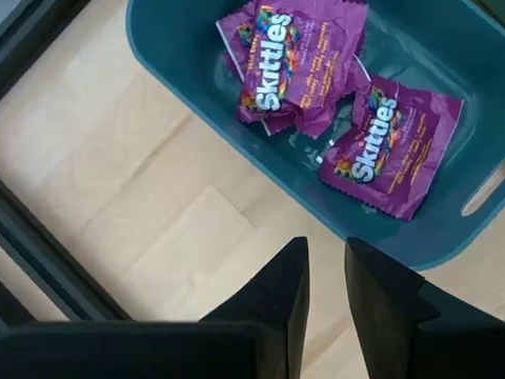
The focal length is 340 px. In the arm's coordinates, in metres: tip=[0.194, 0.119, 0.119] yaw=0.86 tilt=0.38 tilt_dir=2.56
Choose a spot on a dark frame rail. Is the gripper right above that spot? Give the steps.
Dark frame rail: at (44, 267)
Where the gripper would land: (329, 237)
Offset right in the picture ~ -0.191 m
Offset up in the picture ~ -0.028 m
Picture right, in the arm's axes = (cos(yaw), sin(yaw)) = (cos(0.86), sin(0.86)) = (0.652, 0.758)
Picture up, in the arm's axes = (-sin(yaw), cos(yaw)) = (-0.758, 0.652)
Move = offset right * picture right + offset up * picture up = -0.191 * (0.652, 0.758) + (-0.028) * (-0.758, 0.652) = (-0.103, -0.163) m
Goal = tip + move = (0.194, 0.119) + (-0.103, -0.163) = (0.091, -0.044) m
Distance to move = sqrt((-0.103)**2 + (-0.163)**2) = 0.193 m
Lined up (within 0.02 m)? 0.193 >= 0.02, so no
